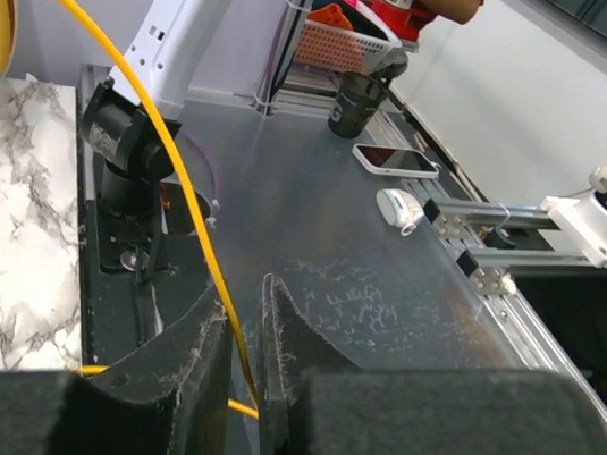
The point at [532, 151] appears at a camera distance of 2.396 m.
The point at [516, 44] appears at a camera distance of 2.478 m.
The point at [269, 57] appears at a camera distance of 0.814 m.
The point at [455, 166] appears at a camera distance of 2.806 m.
